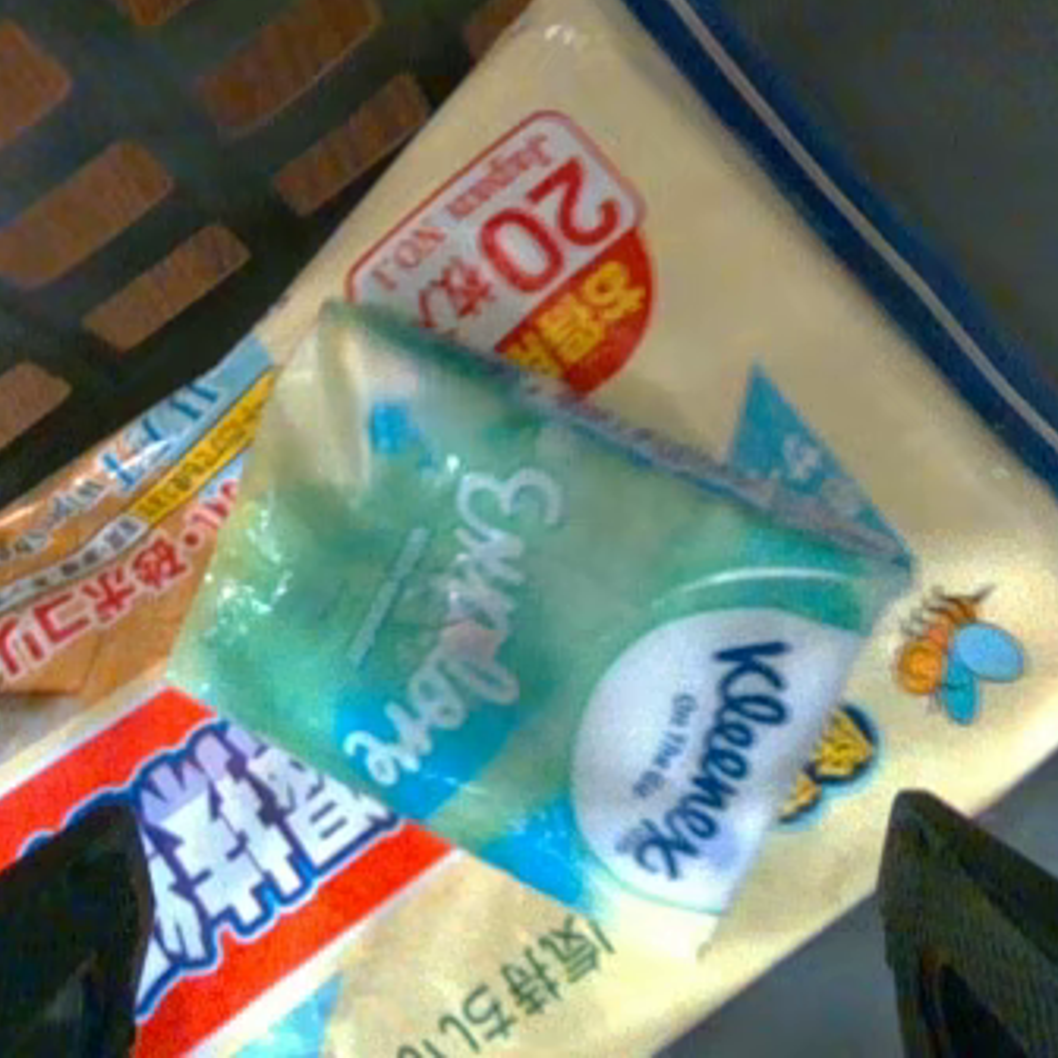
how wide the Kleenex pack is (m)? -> 0.050
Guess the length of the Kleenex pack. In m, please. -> 0.071
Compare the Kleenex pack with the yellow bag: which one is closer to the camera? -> Kleenex pack
